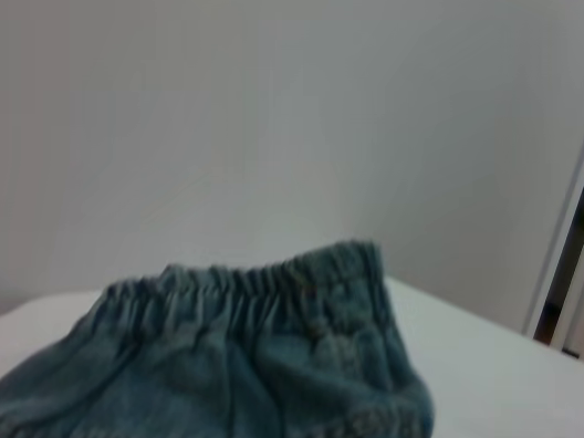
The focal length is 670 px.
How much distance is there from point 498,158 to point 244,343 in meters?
0.72

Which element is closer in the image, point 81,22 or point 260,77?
point 81,22

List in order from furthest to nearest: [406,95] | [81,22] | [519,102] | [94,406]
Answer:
[519,102] → [406,95] → [81,22] → [94,406]

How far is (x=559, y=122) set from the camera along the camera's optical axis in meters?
1.08

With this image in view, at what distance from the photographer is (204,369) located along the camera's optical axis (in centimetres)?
31.8

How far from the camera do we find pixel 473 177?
92.5 cm

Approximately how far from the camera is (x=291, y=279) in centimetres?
32.8

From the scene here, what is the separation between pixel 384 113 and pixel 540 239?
0.60 m

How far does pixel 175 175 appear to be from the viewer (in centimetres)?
53.3

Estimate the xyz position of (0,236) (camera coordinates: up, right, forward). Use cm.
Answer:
(-1.1, -19.1, 43.9)

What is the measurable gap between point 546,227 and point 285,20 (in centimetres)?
79.7

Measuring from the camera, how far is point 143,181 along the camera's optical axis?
511 mm

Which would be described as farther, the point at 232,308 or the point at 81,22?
the point at 81,22

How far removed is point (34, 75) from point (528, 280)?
100.9cm

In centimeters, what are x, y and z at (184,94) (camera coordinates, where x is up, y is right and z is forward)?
(9.5, -8.3, 51.4)

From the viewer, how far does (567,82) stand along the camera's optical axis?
3.438 ft

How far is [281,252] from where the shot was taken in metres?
0.67

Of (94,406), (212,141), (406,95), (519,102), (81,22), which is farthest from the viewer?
(519,102)

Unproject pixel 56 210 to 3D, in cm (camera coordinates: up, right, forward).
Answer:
(0.6, -16.3, 46.5)

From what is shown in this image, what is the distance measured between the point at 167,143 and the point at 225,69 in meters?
0.08

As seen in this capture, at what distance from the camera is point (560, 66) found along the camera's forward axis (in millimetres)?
1007

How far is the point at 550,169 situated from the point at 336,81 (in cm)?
61.1

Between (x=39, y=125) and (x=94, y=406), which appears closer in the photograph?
(x=94, y=406)
